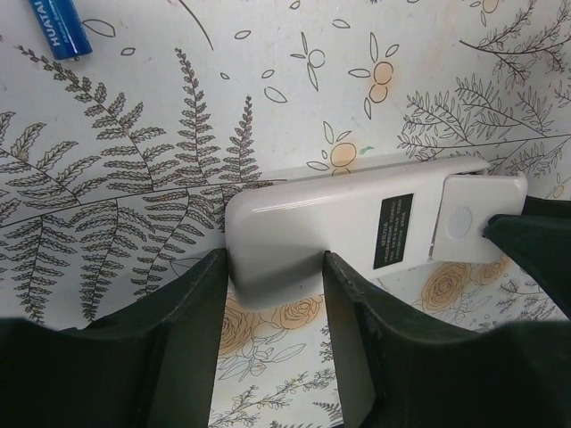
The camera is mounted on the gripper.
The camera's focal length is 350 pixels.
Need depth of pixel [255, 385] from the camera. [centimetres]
19.5

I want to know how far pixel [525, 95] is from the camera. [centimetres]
17.9

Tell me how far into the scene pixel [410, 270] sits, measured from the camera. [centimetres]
20.3

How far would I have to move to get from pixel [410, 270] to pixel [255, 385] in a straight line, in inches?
4.3

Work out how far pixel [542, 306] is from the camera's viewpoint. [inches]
11.4

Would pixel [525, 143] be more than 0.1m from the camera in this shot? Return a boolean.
true

